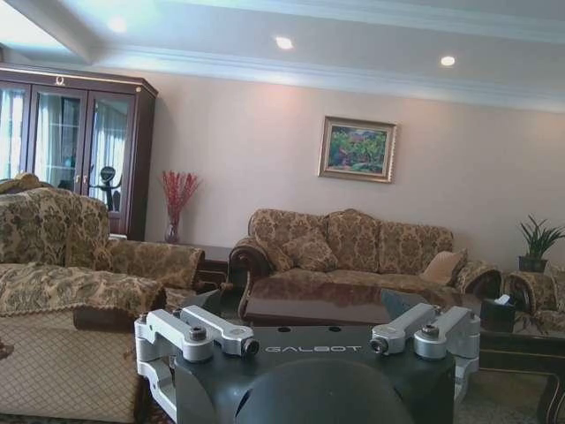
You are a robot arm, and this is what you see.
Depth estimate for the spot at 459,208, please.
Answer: 3.70 metres.
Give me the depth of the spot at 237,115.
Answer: 3.59 metres.
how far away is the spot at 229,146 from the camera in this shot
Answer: 3.60 metres.
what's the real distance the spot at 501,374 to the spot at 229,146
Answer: 2.99 metres.
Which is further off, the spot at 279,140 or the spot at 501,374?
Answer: The spot at 279,140.
